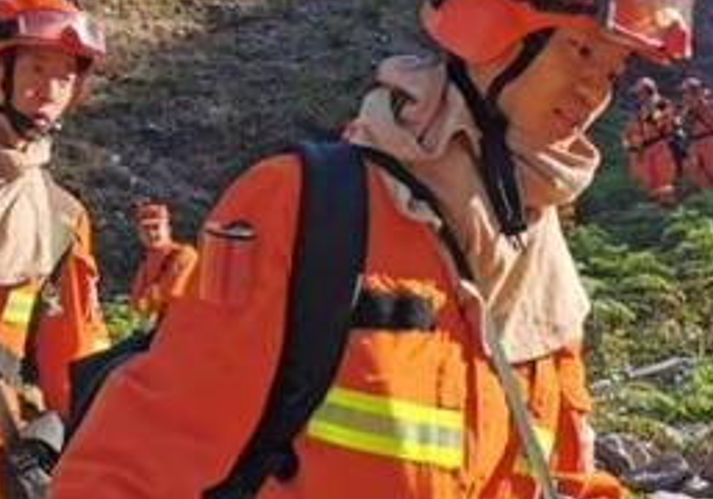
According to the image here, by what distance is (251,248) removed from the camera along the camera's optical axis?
1.77 m

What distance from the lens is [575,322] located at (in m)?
2.04

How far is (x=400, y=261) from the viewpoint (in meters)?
1.81

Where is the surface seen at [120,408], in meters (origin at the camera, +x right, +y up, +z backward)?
(-0.28, -0.19, -1.77)

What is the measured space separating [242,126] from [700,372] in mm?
12858

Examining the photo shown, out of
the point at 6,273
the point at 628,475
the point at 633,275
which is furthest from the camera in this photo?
the point at 633,275

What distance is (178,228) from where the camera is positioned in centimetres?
1561

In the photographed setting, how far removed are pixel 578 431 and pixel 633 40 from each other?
649mm

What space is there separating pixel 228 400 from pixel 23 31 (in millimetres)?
1953

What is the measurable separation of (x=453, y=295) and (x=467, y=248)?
7cm

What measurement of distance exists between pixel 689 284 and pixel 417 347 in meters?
6.56

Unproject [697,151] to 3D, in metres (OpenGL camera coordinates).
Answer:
(3.43, 0.99, -14.10)

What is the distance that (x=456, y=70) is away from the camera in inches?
76.4

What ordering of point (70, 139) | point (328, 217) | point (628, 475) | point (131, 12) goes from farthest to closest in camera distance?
point (131, 12) → point (70, 139) → point (628, 475) → point (328, 217)

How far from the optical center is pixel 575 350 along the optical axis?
2.10 m

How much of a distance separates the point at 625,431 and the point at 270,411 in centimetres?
369

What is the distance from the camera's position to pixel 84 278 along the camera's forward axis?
12.4 ft

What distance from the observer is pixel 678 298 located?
795 centimetres

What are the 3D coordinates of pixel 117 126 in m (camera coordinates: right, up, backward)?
(-2.85, 1.49, -17.50)

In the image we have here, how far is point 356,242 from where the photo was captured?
1.78 m

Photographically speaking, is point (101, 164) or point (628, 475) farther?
point (101, 164)

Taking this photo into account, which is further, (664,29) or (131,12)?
(131,12)

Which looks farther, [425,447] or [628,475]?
[628,475]
